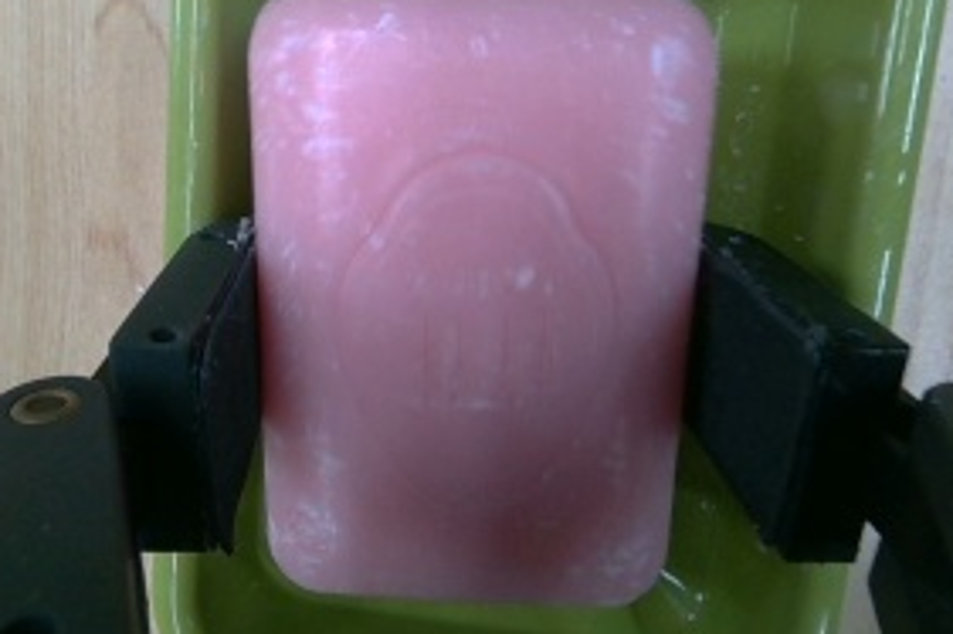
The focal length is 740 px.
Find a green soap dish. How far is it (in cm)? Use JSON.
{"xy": [863, 72], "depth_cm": 8.8}
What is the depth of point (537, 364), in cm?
7.8
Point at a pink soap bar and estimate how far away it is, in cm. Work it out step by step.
Location: (483, 289)
Edges: (260, 289), (690, 300)
Apparent span = sqrt((690 - 260)^2 + (300 - 289)^2) = 430 px
True span: about 4.7 cm
Depth = focal length * true span / apparent span = 740 * 4.7 / 430 = 8.1 cm
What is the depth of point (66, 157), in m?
0.134
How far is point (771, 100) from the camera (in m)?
0.102
